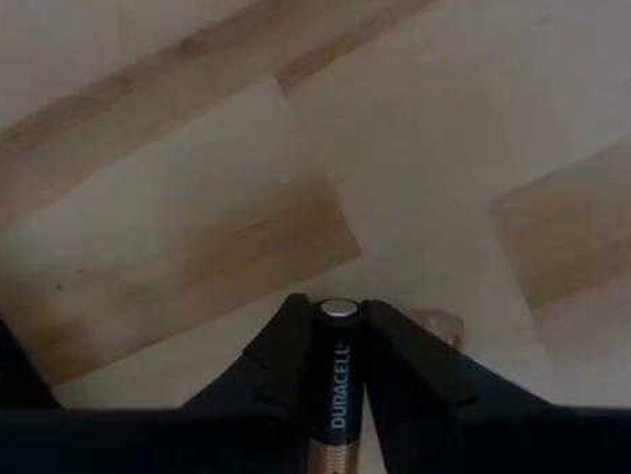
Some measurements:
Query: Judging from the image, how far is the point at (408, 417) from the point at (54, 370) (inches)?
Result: ~4.3 in
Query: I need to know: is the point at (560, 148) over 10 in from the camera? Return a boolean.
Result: False
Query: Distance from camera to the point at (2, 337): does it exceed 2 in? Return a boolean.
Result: True
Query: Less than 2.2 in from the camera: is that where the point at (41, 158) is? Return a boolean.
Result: False
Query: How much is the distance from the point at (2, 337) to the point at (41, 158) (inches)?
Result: Somewhere around 2.1 in.
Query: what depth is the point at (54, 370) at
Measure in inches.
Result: Its depth is about 5.0 in.
